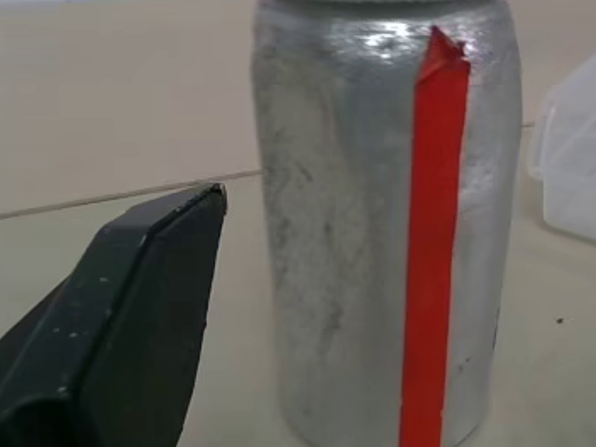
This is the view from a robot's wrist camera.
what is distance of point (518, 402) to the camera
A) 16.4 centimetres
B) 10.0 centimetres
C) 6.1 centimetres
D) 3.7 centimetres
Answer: A
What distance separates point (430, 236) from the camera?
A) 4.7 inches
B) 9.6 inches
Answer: A
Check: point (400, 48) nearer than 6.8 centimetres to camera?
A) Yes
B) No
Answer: B
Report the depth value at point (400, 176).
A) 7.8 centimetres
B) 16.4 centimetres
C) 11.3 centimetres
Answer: C
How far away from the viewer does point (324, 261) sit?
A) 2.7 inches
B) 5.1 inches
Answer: B
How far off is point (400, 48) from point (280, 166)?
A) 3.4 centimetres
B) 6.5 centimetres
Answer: A
